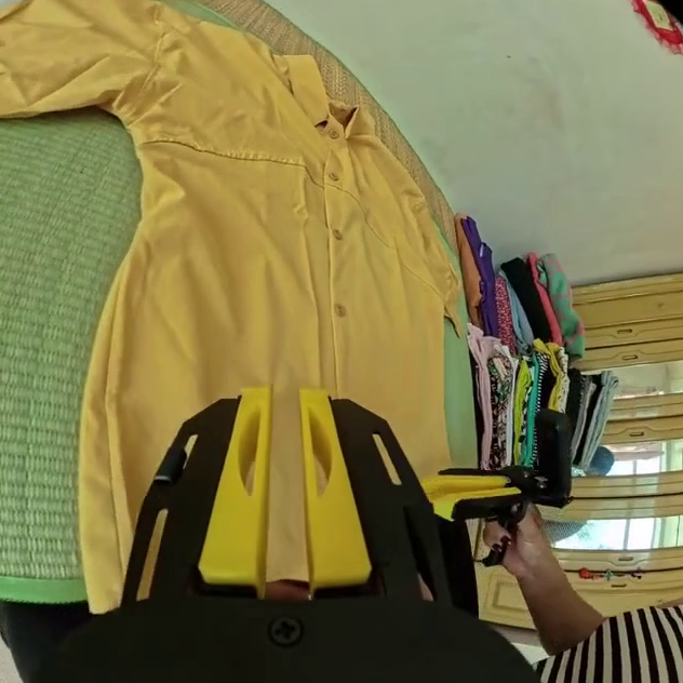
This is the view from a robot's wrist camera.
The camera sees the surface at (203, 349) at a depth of 0.210 m.
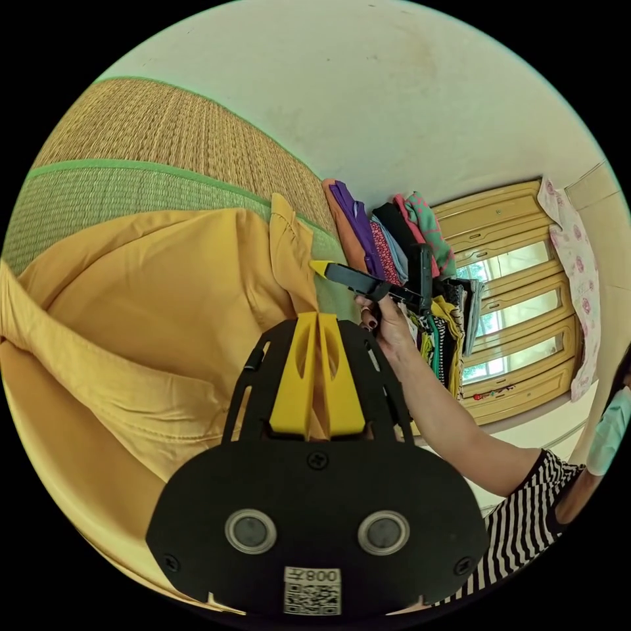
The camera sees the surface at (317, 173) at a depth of 0.537 m.
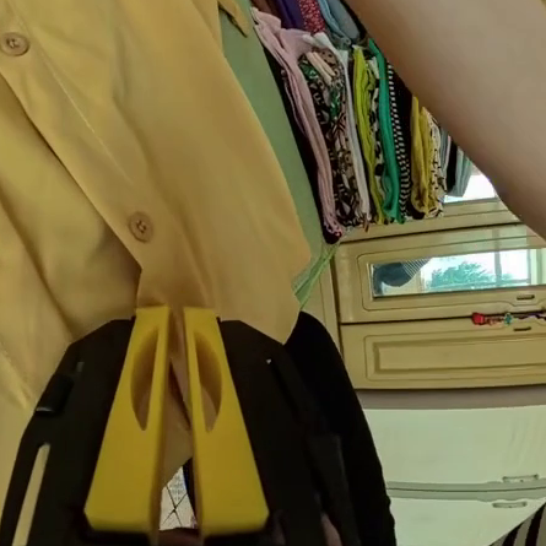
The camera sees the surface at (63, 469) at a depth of 0.055 m.
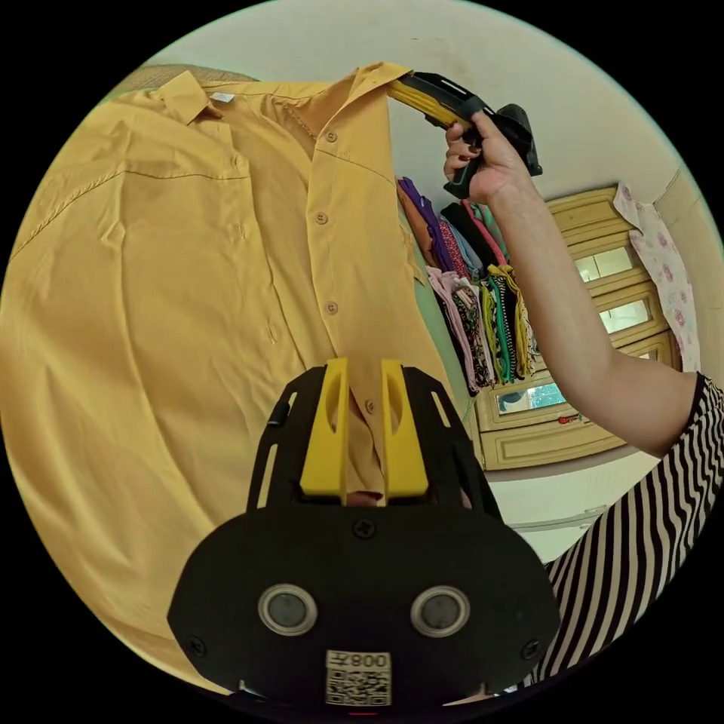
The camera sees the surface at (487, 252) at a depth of 0.949 m.
